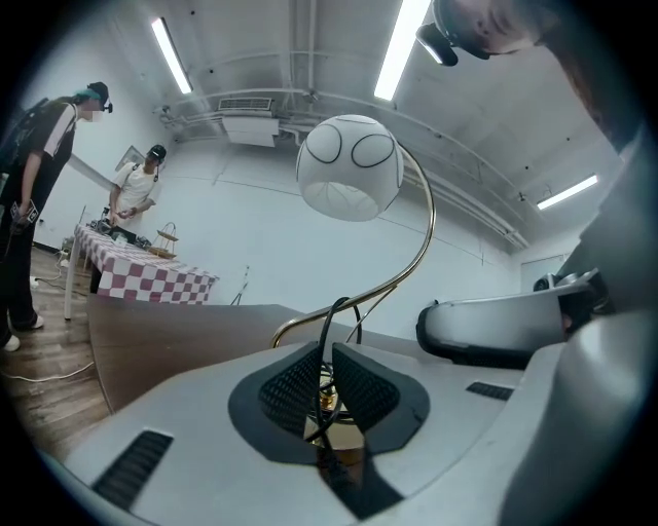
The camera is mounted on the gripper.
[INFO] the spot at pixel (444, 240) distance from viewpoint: 225cm
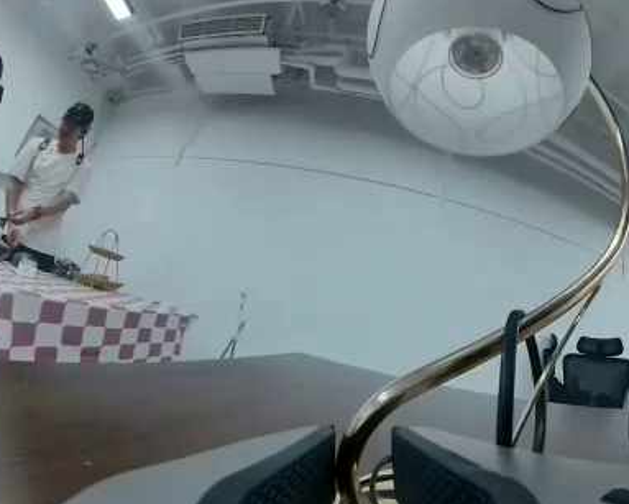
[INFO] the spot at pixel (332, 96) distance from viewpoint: 247cm
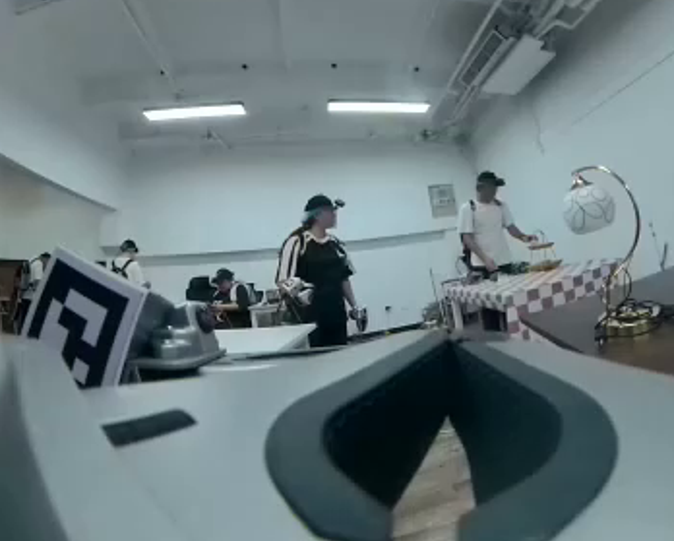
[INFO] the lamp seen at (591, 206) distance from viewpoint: 46cm
